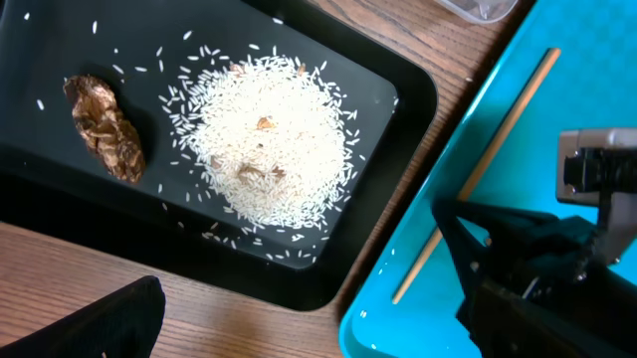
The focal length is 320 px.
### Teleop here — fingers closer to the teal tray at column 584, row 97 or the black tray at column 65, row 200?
The black tray.

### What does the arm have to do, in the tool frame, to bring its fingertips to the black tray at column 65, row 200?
17.3 cm left; 3.6 cm down; 11.9 cm forward.

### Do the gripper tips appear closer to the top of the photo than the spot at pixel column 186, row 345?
Yes.

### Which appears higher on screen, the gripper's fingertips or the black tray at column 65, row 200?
The black tray at column 65, row 200.

